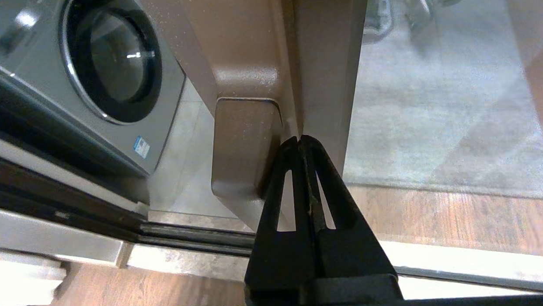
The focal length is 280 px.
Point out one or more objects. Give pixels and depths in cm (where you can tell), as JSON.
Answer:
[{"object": "stile", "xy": [327, 62]}, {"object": "floor track", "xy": [191, 234], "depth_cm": 121.5}, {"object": "handle", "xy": [244, 144]}]

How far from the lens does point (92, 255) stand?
1.034 m

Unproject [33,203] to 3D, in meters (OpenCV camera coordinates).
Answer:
(-0.672, 0.142, 0.790)

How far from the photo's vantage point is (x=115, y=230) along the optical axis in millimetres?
1109

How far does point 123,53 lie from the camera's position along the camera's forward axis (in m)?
1.151

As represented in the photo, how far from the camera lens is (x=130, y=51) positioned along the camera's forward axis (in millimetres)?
1170

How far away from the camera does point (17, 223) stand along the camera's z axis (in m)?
0.770

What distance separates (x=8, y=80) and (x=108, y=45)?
1.248 feet

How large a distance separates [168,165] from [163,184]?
0.327 feet

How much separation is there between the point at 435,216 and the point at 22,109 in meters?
1.482

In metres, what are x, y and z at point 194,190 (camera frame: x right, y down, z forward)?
(-0.363, 0.176, 1.331)

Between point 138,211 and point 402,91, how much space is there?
1.350 m

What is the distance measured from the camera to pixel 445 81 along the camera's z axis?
4.351 ft

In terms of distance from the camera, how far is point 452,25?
1.423 m

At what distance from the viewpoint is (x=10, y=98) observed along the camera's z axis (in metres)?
0.832

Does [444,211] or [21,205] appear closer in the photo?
[21,205]

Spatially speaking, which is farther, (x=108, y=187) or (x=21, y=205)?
(x=108, y=187)
